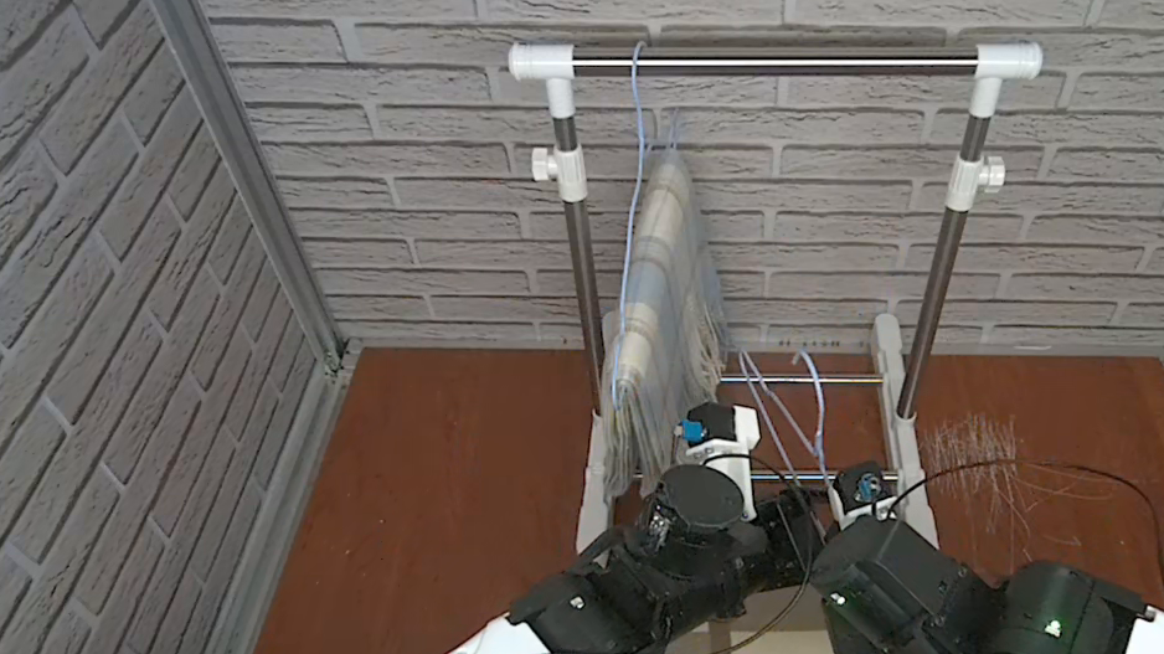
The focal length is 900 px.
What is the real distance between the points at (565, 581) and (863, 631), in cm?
19.0
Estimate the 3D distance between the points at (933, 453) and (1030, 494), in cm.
12.5
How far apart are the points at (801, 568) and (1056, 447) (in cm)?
62.8
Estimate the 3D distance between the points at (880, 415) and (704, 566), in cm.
64.0
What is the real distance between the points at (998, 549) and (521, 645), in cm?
67.5
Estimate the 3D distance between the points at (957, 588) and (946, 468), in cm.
61.1
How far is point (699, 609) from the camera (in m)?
0.605
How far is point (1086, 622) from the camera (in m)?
0.476
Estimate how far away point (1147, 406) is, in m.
1.178
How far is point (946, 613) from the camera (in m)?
0.510
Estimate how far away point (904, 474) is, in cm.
105.2
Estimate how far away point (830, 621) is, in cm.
62.8
